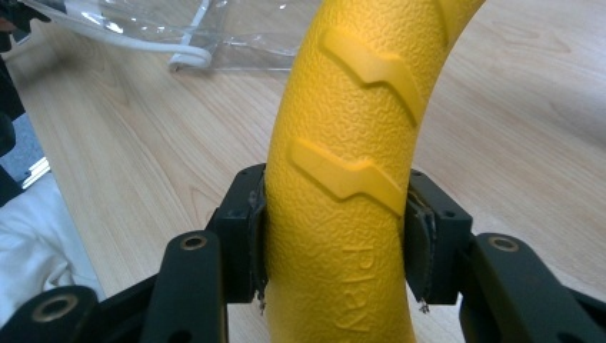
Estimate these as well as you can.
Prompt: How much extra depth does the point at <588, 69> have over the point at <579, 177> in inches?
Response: Something like 1.1 inches.

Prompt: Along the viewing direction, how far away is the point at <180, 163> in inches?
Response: It's roughly 10.8 inches from the lens.

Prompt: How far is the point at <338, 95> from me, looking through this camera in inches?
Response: 2.7 inches or so.

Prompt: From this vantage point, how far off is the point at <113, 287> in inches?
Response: Roughly 9.3 inches.

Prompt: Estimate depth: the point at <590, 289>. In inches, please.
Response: Around 6.6 inches.

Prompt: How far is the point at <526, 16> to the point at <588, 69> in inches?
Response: Somewhere around 2.6 inches.

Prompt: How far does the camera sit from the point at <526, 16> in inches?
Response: 10.1 inches or so.

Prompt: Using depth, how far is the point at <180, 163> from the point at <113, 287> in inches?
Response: Looks like 4.3 inches.

